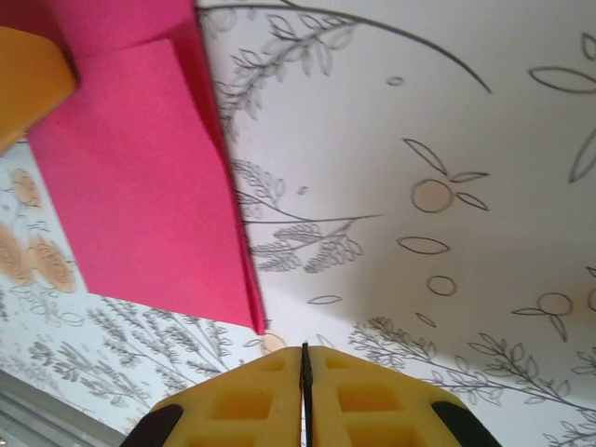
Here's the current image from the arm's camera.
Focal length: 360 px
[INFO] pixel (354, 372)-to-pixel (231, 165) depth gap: 2.8 centimetres
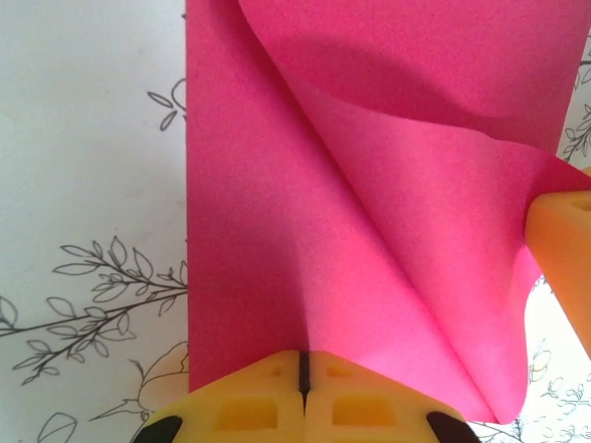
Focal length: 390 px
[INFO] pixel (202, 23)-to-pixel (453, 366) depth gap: 4.9 centimetres
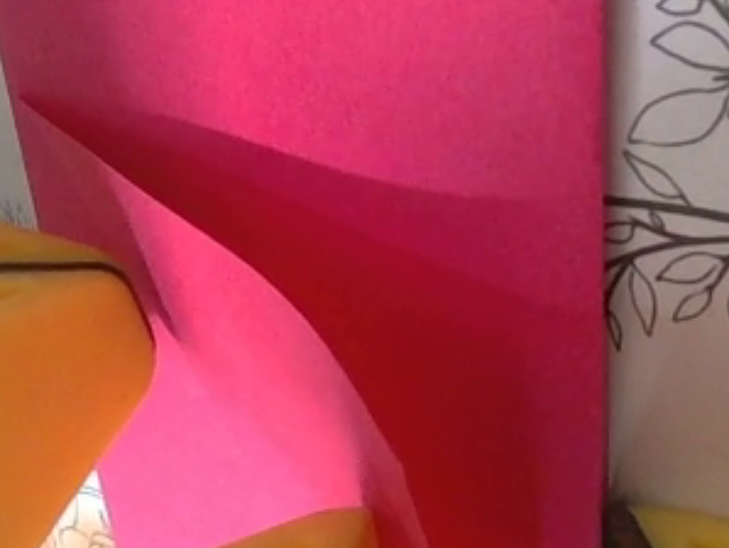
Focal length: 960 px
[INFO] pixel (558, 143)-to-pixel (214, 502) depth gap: 6.3 centimetres
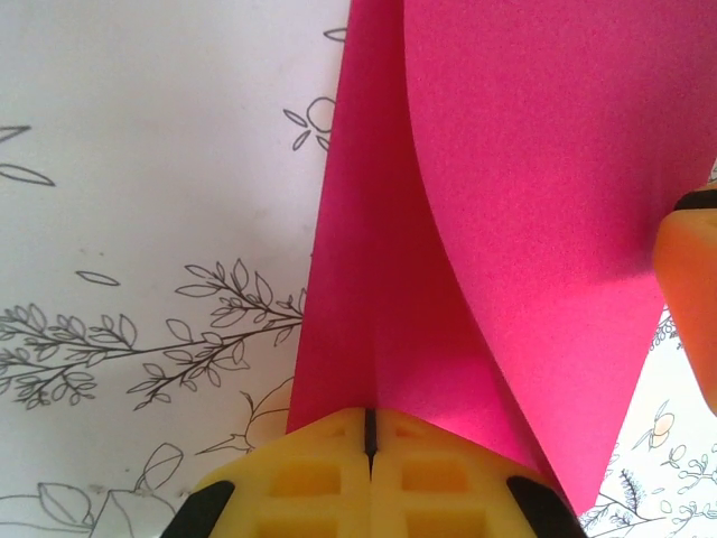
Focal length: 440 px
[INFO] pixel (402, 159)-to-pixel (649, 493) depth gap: 7.5 centimetres
